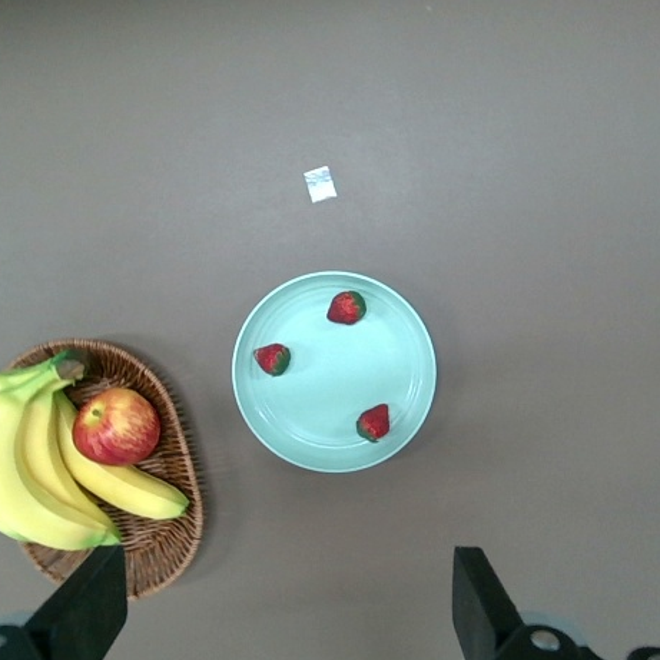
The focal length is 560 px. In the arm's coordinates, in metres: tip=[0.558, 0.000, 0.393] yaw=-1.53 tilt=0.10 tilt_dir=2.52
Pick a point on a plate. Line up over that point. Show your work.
Plate: pixel (348, 370)
Where the gripper would land: (341, 344)
Error right in the image ~ 0.007 m
Error up in the image ~ -0.026 m
Image right, in the arm's axes = (cos(yaw), sin(yaw)) = (cos(-1.53), sin(-1.53)) = (0.041, -0.999)
Image up, in the arm's axes = (-sin(yaw), cos(yaw)) = (0.999, 0.041)
Move = error right * image right + error up * image up = 0.007 * (0.041, -0.999) + (-0.026) * (0.999, 0.041) = (-0.026, -0.008) m
Target = tip + move = (0.558, 0.000) + (-0.026, -0.008) = (0.532, -0.008) m
Distance to move = sqrt((-0.026)**2 + (-0.008)**2) = 0.027 m
Lined up before the move (within 0.02 m)? 0.027 >= 0.02, so no
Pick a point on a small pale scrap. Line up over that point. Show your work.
Small pale scrap: pixel (319, 185)
Where the gripper would land: (341, 344)
Error right in the image ~ -0.018 m
Error up in the image ~ 0.154 m
Image right, in the arm's axes = (cos(yaw), sin(yaw)) = (cos(-1.53), sin(-1.53)) = (0.041, -0.999)
Image up, in the arm's axes = (-sin(yaw), cos(yaw)) = (0.999, 0.041)
Move = error right * image right + error up * image up = -0.018 * (0.041, -0.999) + 0.154 * (0.999, 0.041) = (0.153, 0.024) m
Target = tip + move = (0.558, 0.000) + (0.153, 0.024) = (0.711, 0.024) m
Distance to move = sqrt(0.153**2 + 0.024**2) = 0.155 m
Lined up before the move (within 0.02 m)? 0.155 >= 0.02, so no
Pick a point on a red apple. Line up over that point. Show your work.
Red apple: pixel (116, 427)
Where the gripper would land: (341, 344)
Error right in the image ~ -0.204 m
Error up in the image ~ -0.064 m
Image right, in the arm's axes = (cos(yaw), sin(yaw)) = (cos(-1.53), sin(-1.53)) = (0.041, -0.999)
Image up, in the arm's axes = (-sin(yaw), cos(yaw)) = (0.999, 0.041)
Move = error right * image right + error up * image up = -0.204 * (0.041, -0.999) + (-0.064) * (0.999, 0.041) = (-0.072, 0.201) m
Target = tip + move = (0.558, 0.000) + (-0.072, 0.201) = (0.486, 0.201) m
Distance to move = sqrt((-0.072)**2 + 0.201**2) = 0.214 m
Lined up before the move (within 0.02 m)? 0.214 >= 0.02, so no
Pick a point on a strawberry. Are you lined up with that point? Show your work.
Strawberry: pixel (348, 307)
Where the gripper would land: (341, 344)
Error right in the image ~ 0.009 m
Error up in the image ~ 0.039 m
Image right, in the arm's axes = (cos(yaw), sin(yaw)) = (cos(-1.53), sin(-1.53)) = (0.041, -0.999)
Image up, in the arm's axes = (-sin(yaw), cos(yaw)) = (0.999, 0.041)
Move = error right * image right + error up * image up = 0.009 * (0.041, -0.999) + 0.039 * (0.999, 0.041) = (0.039, -0.007) m
Target = tip + move = (0.558, 0.000) + (0.039, -0.007) = (0.597, -0.007) m
Distance to move = sqrt(0.039**2 + (-0.007)**2) = 0.040 m
Lined up (within 0.02 m)? 0.040 >= 0.02, so no
